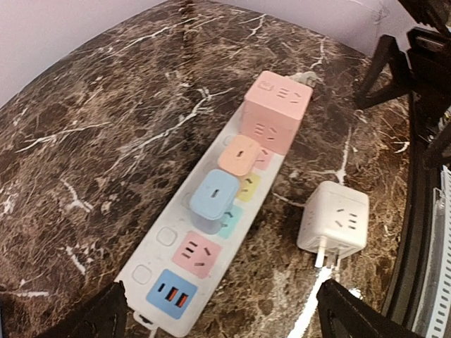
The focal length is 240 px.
Prompt: In a copy of this image mirrored top-to-bottom, is the white cube adapter to the left or right of the white power strip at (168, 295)?
Response: right

Prompt: If a plate must go to the right of both the white power strip and the white cube adapter in the image, which one must it go beside, the white power strip or the white cube adapter?
Response: the white cube adapter

